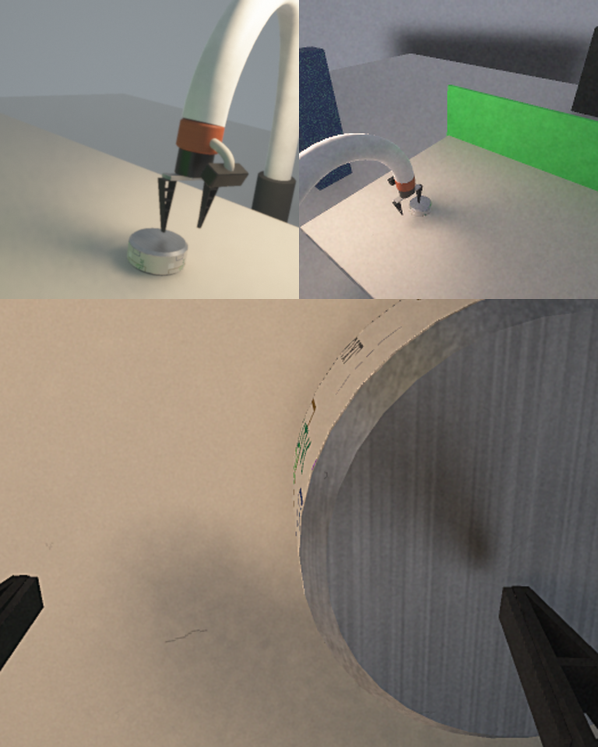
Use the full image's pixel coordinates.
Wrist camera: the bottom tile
The real-world distance between the can at (522, 485) and the spot at pixel (200, 596) is approximately 0.076 meters.
The real-world distance between the spot at pixel (188, 304) and the spot at pixel (129, 500) is approximately 0.041 meters.
The real-world distance between the spot at pixel (294, 701) and the spot at pixel (409, 492) is approximately 0.078 meters.
The real-world distance between the spot at pixel (336, 408) and the spot at pixel (34, 641) is approximately 0.090 meters.
Of the can at (522, 485) and the spot at pixel (129, 500), the camera is farther from the spot at pixel (129, 500).
Checking the spot at pixel (200, 596) against the spot at pixel (188, 304), the farther from the camera turns out to be the spot at pixel (200, 596).
